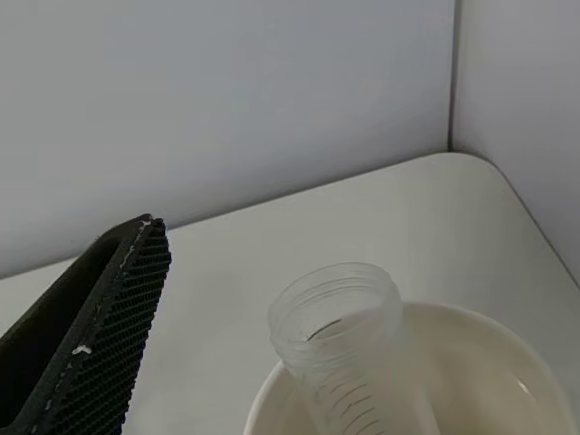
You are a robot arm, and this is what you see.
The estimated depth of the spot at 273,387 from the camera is 16.0 cm.
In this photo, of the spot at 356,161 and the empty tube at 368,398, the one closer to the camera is the empty tube at 368,398.
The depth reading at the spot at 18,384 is 9.2 cm.
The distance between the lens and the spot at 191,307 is 29.0 cm.
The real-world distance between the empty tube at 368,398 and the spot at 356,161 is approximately 19.5 cm.
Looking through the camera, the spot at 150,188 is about 32.1 cm away.
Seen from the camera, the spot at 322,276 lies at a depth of 28.4 cm.
